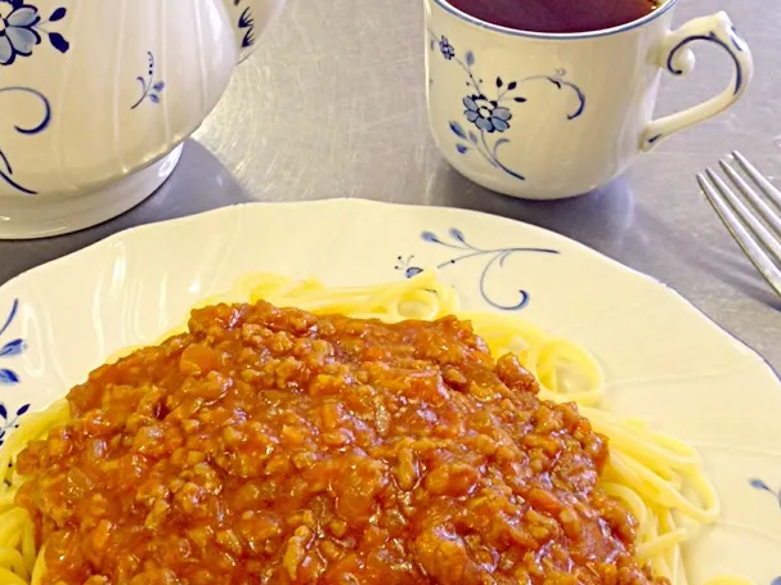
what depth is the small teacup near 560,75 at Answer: Estimated at 68.8 centimeters.
